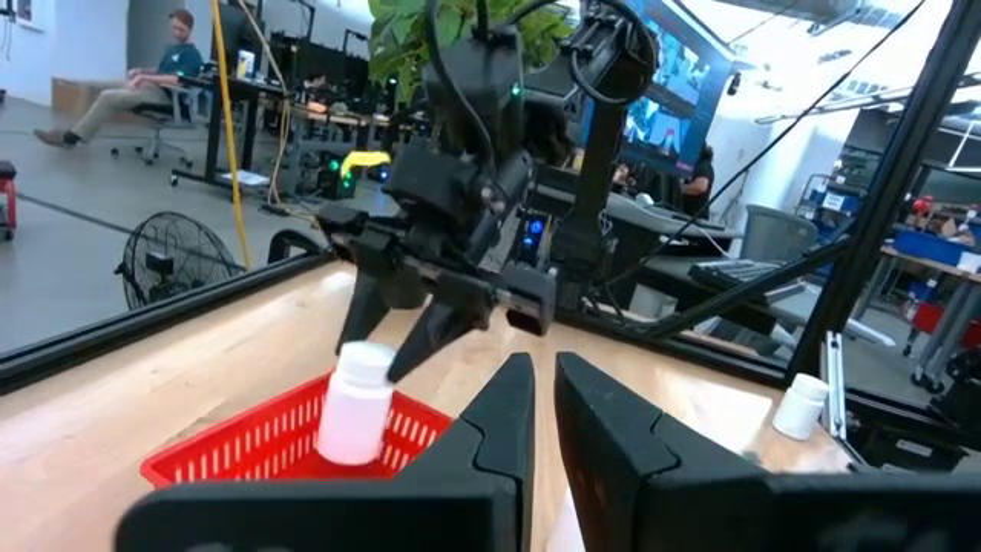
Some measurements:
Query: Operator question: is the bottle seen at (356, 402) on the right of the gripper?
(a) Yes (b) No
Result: (b)
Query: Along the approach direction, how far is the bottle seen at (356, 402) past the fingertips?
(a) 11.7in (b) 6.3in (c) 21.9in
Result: (b)
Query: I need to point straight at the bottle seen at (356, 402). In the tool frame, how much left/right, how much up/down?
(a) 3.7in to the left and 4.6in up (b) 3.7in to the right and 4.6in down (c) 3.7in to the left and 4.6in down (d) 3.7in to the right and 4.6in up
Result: (c)
